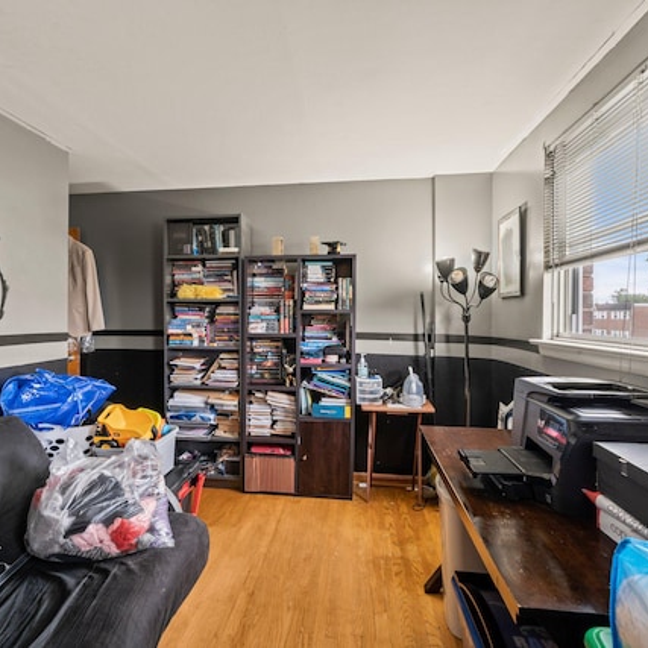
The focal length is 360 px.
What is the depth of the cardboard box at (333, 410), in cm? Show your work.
Endpoints: (311, 410), (350, 412)
True size ≈ 28.6 cm
Size in pixels = √((350 - 311)² + (412 - 410)²) = 39 px
Distance = focal length · true size / size in pixels = 360 · 28.6 / 39 = 264.0 cm
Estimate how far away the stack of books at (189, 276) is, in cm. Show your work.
Endpoints: (188, 260), (188, 297)
True size ≈ 30.4 cm
Size in pixels = 297 - 260 = 37 px
Distance = focal length · true size / size in pixels = 360 · 30.4 / 37 = 295.8 cm
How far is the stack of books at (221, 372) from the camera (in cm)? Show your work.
Endpoints: (203, 380), (239, 379)
True size ≈ 28.2 cm
Size in pixels = √((239 - 203)² + (380 - 379)²) = 36 px
Distance = focal length · true size / size in pixels = 360 · 28.2 / 36 = 282.0 cm
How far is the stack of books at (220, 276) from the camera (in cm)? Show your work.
Endpoints: (223, 259), (223, 297)
True size ≈ 29.9 cm
Size in pixels = 297 - 259 = 38 px
Distance = focal length · true size / size in pixels = 360 · 29.9 / 38 = 283.3 cm
